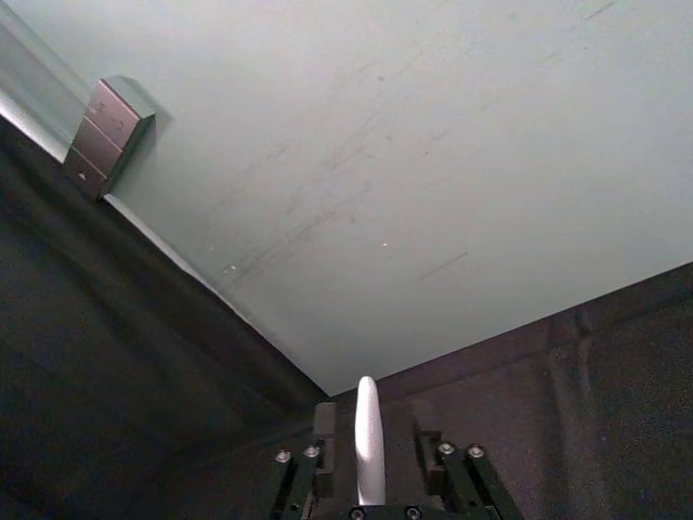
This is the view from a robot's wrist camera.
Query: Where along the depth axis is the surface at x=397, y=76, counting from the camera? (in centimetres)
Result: 59.4
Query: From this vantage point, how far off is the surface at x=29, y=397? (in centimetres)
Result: 79.2
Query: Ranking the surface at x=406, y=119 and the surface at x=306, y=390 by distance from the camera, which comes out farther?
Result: surface at x=306, y=390
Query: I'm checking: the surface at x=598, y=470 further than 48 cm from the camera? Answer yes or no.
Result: No.
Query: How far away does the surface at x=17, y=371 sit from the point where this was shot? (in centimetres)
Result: 79.0
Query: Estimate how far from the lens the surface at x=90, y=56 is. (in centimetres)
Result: 73.3
